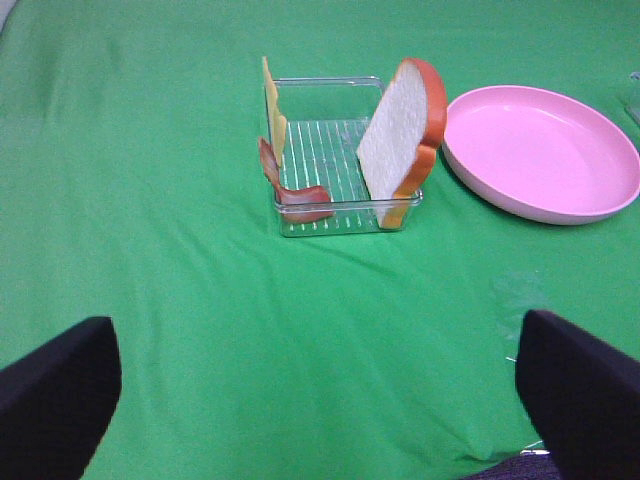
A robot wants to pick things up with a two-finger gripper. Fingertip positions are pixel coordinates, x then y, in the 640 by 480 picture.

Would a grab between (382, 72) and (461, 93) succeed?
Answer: No

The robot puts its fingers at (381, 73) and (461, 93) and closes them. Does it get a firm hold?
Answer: No

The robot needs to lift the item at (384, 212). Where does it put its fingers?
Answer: [[374, 86], [456, 108]]

